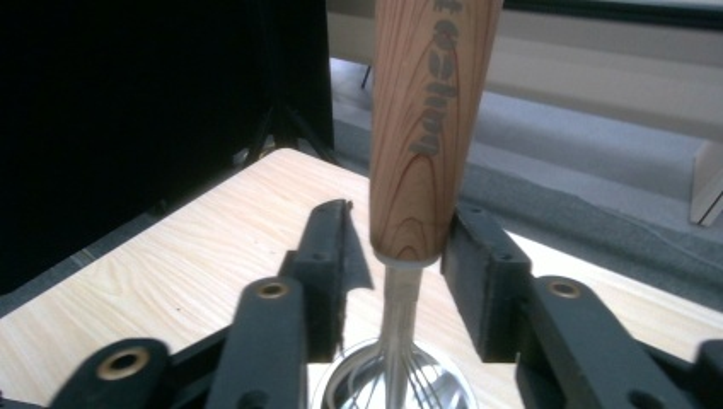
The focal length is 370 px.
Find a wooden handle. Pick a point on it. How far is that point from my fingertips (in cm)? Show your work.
Where the fingertips would meet: at (390, 225), depth ≈ 11.2 cm
Wooden handle: at (435, 33), depth ≈ 7.1 cm
Ahead = object depth - fingertip depth = 7.1 - 11.2 = -4.1 cm
Right of the fingertips ≈ 0.6 cm
Down from the fingertips ≈ -4.0 cm
Straight-line distance = √(ahead² + right² + down²) = √((-4.1)² + 0.6² + (-4.0)²) = 5.8 cm
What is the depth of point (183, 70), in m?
1.062
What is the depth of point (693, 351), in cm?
36.4
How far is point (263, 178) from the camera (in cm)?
60.8
